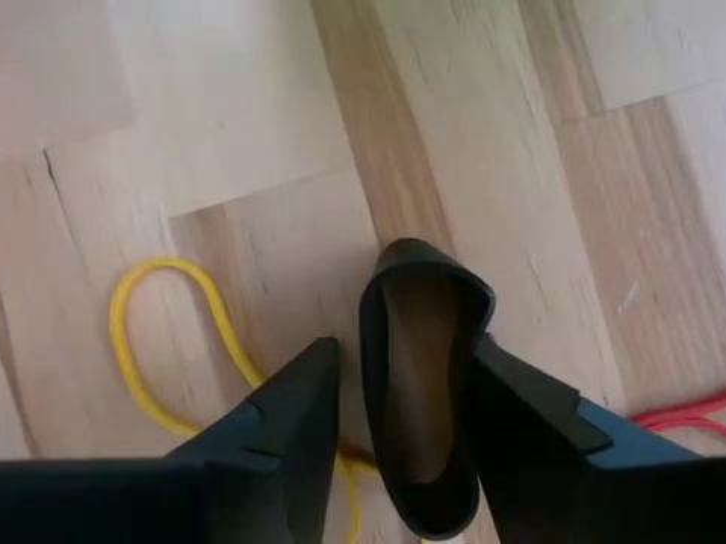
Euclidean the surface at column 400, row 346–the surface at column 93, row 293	6.8 cm
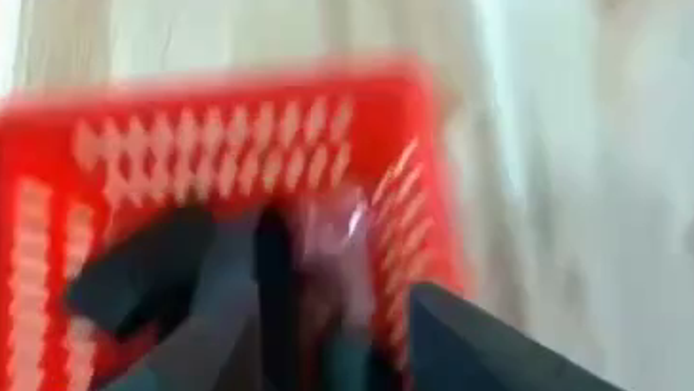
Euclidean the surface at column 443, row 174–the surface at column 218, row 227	6.6 cm
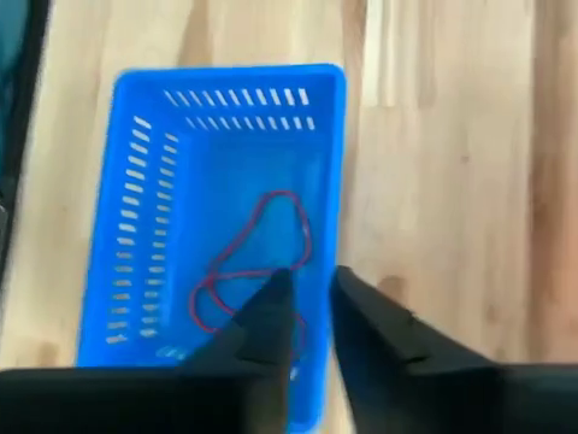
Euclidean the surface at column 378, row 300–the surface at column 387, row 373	2.1 cm
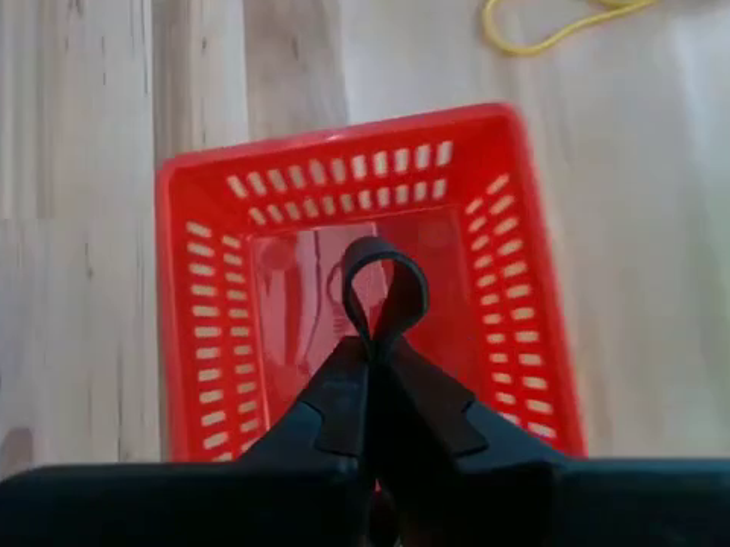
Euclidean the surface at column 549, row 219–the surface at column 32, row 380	22.6 cm
